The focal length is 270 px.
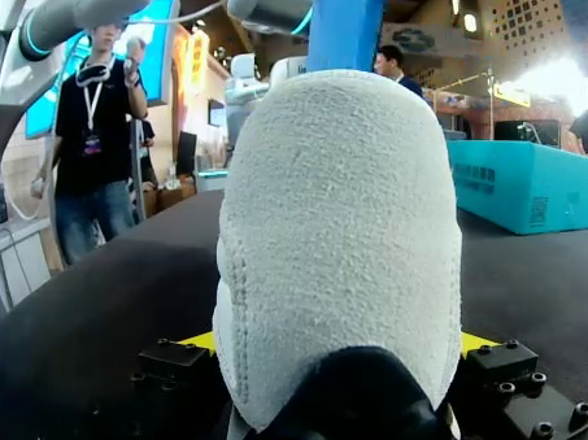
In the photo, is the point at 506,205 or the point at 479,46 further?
the point at 479,46

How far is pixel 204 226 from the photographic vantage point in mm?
439

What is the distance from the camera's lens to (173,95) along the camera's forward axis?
13.176ft

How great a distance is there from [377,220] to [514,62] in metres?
6.633

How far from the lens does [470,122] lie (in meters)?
5.072

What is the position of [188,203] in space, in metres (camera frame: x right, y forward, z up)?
(-0.269, 0.659, 0.044)

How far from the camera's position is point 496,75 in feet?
13.569

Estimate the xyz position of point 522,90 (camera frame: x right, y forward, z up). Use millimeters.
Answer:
(4712, 3814, 2924)

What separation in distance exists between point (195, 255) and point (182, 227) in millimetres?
150

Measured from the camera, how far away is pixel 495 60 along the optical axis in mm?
4009

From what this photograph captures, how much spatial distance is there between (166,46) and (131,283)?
143.0cm

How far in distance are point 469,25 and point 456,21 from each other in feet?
1.065

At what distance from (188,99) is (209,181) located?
3.912 meters

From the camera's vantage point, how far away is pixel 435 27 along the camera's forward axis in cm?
463.1

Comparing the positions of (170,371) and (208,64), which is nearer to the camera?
(170,371)

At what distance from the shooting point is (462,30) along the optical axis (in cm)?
422.9

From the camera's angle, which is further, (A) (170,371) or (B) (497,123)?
(B) (497,123)

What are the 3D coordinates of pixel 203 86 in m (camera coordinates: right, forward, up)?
(-1.856, 4.686, 2.577)

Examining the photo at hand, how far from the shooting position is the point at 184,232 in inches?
16.09

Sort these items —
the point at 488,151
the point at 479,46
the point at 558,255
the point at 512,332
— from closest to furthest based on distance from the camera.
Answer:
the point at 512,332 → the point at 558,255 → the point at 488,151 → the point at 479,46

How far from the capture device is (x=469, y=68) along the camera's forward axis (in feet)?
15.081

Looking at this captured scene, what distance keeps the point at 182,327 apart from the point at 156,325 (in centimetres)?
2.3

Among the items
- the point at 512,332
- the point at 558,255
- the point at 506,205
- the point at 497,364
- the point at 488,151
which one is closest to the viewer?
the point at 497,364
